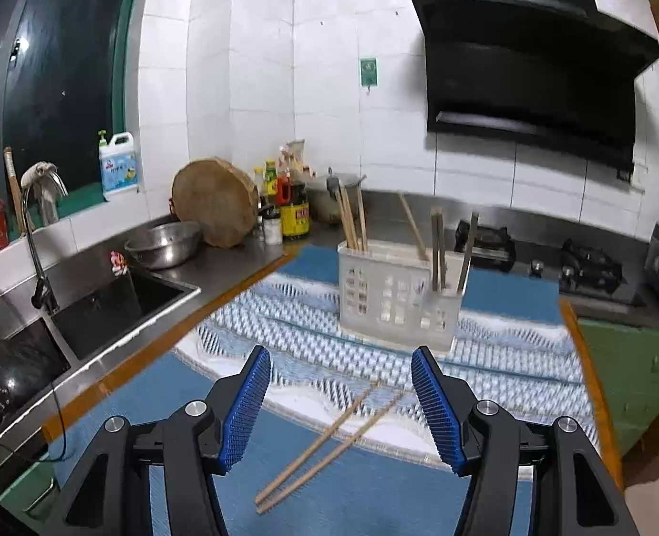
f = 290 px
- Using depth, how far is the mat near (x=364, y=516) from pixel (x=300, y=415)?
- Roughly 6.1 in in a straight line.
- What depth does the camera see the utensil holder near (x=399, y=294) at?
- Approximately 16.1 in.
- closest to cam between the mat near (x=364, y=516) and the wooden counter near (x=134, y=362)?
- The mat, by the look of it.
- How far back from the lens is the round wooden chopping block near (x=216, y=201)?
- Approximately 35.4 in.
- Camera distance of pixel (x=241, y=315)?
- Roughly 21.2 in.
- The steel sink near (x=116, y=306) — depth?
- Its depth is about 24.2 in.
- Estimate the distance from the camera to pixel (x=300, y=415).
- 13.2 in or so.
